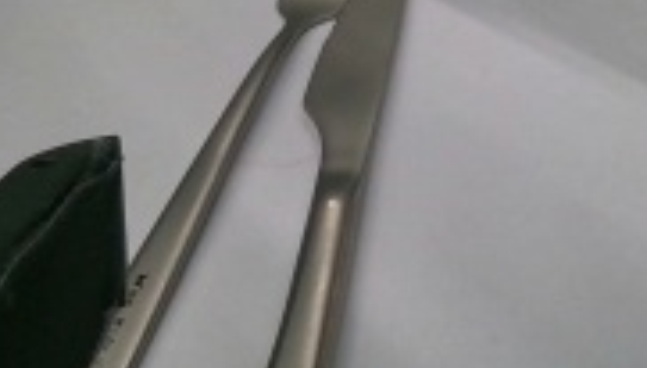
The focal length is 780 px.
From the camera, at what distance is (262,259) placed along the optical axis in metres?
0.180

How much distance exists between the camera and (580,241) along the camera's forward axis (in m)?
0.170

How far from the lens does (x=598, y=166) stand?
182 mm

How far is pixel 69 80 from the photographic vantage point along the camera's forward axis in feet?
0.756

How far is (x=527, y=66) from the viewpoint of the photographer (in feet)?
0.677

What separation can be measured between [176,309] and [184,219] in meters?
0.023

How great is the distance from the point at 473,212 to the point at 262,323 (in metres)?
0.054

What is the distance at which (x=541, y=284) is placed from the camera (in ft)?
0.541

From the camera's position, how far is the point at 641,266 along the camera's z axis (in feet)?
0.537

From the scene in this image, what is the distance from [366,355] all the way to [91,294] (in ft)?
0.289

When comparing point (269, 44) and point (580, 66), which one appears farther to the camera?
point (269, 44)

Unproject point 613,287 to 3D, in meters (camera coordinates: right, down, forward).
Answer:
(0.060, 0.021, 0.162)

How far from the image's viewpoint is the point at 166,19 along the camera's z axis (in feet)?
0.798

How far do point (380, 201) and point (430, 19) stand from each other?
68mm

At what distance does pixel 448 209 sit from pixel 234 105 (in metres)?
0.066

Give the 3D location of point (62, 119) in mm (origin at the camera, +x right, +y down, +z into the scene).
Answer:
(-74, -18, 220)

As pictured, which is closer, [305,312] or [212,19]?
[305,312]

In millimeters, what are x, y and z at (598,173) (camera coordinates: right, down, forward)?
(64, -3, 180)

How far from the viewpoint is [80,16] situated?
25.1 centimetres

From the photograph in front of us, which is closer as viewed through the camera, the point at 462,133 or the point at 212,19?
the point at 462,133

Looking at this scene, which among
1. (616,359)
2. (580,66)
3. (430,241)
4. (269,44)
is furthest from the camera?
(269,44)

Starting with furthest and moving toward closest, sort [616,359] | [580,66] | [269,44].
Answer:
1. [269,44]
2. [580,66]
3. [616,359]
